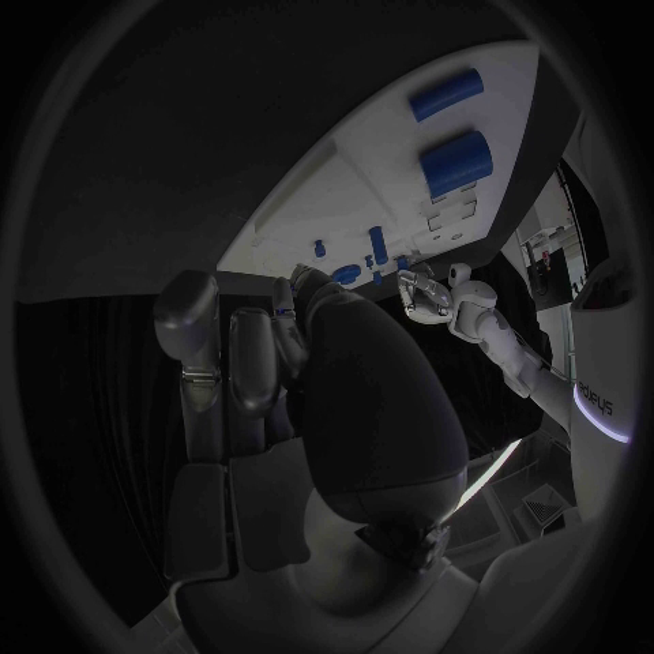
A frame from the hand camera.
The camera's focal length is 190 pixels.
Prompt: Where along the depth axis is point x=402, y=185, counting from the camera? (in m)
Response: 0.156 meters.

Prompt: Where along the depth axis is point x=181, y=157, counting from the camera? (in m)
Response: 0.085 meters.

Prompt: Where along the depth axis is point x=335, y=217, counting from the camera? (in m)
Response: 0.172 meters.

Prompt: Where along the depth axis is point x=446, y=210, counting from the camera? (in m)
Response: 0.173 meters.

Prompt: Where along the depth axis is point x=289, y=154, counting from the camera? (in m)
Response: 0.115 meters.

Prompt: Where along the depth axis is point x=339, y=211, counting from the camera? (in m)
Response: 0.165 meters.

